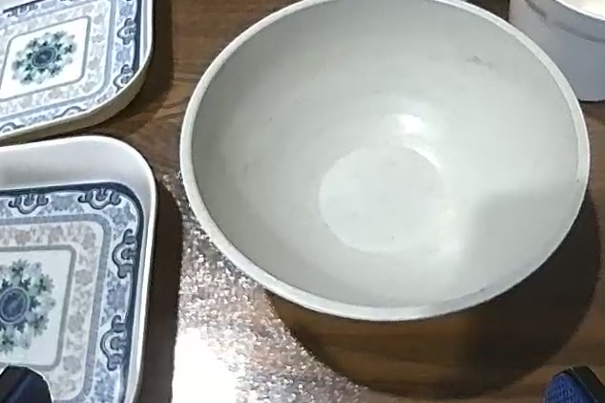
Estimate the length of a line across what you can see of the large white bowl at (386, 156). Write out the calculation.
Real span ≈ 13.9 cm
Edges: (180, 155), (589, 155)
Span in the image = 589 − 180 = 409 px
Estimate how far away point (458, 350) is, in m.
0.209
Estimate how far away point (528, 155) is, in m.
0.210
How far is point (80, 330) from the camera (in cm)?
22.4
